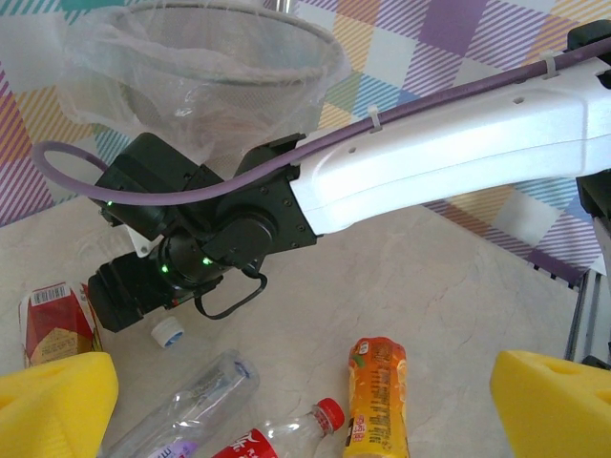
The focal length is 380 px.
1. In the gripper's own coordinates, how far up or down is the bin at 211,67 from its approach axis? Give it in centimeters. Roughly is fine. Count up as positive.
6
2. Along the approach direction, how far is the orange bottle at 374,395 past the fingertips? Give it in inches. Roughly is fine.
7
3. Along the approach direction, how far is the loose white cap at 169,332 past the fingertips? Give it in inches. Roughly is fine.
10
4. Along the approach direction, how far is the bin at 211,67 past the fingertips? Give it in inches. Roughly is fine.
11
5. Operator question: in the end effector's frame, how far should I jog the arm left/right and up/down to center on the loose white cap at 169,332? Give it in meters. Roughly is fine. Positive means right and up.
-0.14, -0.21
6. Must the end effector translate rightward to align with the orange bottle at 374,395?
Yes
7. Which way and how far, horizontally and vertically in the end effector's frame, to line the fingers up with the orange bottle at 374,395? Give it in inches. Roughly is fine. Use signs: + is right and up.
3, -9
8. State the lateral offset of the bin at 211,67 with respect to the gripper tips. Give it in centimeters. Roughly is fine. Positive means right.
-8
